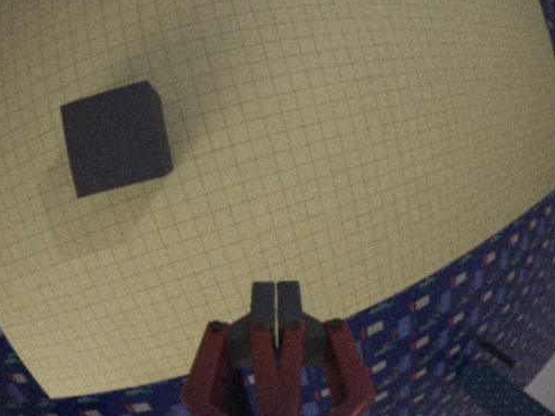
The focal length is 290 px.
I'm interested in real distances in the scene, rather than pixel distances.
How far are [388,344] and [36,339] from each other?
1748 mm

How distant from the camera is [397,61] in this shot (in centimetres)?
23.6

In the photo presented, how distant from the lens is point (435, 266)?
0.296m

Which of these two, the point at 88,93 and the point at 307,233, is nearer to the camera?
the point at 88,93

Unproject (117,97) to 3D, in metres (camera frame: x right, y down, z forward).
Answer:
(-0.089, -0.062, 0.138)

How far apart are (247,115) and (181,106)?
0.166 feet

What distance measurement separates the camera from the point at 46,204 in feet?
0.604

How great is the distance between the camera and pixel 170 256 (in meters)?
0.219

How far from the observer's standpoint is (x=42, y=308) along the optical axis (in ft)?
0.644

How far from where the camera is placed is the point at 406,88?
24.4cm

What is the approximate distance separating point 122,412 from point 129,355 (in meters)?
1.570

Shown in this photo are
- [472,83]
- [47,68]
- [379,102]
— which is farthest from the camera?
[472,83]

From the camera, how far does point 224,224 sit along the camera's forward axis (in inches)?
8.89

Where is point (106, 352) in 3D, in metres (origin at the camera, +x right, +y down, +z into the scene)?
(-0.161, 0.137, 0.220)

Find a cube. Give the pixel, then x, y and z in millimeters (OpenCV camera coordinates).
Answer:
(116, 139), at (-90, -38, 143)

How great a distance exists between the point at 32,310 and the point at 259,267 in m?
0.224

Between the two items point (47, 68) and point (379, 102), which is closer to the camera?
point (47, 68)

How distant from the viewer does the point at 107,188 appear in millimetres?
147
